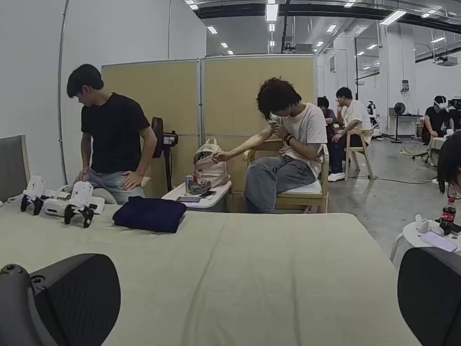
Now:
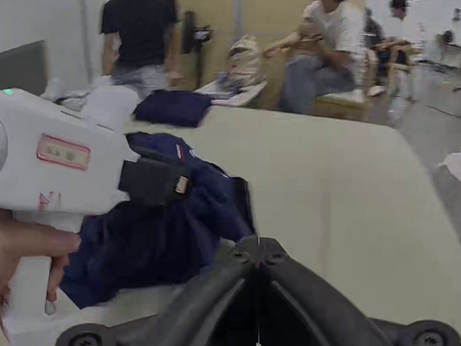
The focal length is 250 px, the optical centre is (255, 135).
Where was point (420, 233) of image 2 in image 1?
[379, 299]
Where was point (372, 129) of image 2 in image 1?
[330, 218]
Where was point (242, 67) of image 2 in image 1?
[208, 170]
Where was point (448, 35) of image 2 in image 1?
[399, 107]
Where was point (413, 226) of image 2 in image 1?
[372, 294]
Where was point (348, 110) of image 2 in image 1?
[310, 201]
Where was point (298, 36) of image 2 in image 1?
[261, 138]
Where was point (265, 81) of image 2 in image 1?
[230, 180]
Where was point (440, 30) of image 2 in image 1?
[391, 103]
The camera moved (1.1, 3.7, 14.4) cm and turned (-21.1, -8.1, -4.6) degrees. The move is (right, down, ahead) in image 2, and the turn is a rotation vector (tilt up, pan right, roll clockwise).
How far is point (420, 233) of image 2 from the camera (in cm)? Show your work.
In image 1: (379, 299)
Lens distortion: too large to triangulate
Depth ≈ 45.7 cm
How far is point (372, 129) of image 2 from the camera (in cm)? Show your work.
In image 1: (330, 218)
Lens distortion: too large to triangulate
Depth ≈ 94.2 cm
